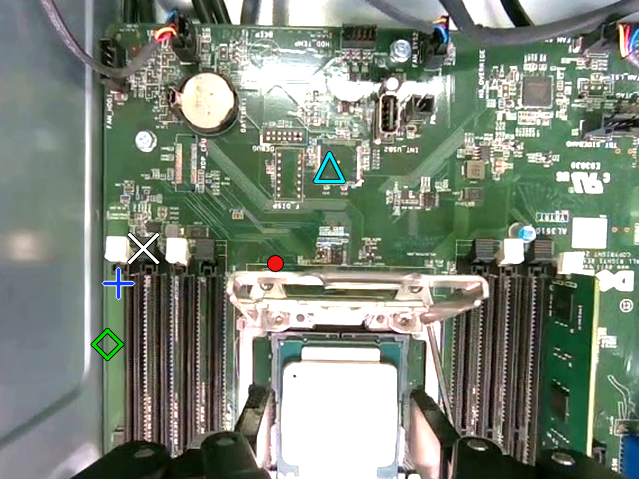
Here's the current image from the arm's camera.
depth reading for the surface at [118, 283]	168mm.
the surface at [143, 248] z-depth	151mm.
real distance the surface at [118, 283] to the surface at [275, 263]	60mm.
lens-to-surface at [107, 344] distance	168mm.
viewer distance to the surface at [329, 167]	170mm.
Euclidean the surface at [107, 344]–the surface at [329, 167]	109mm.
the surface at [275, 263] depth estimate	170mm.
